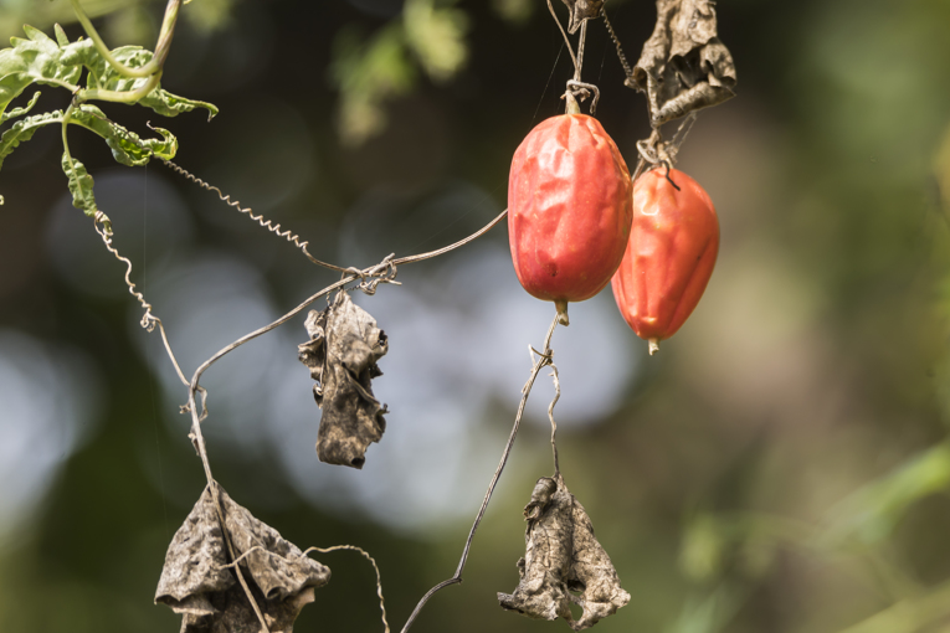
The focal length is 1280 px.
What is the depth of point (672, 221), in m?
0.421
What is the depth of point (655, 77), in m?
0.355
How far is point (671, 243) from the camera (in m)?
0.419
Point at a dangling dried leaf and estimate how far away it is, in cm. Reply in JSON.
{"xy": [345, 380], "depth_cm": 36.0}
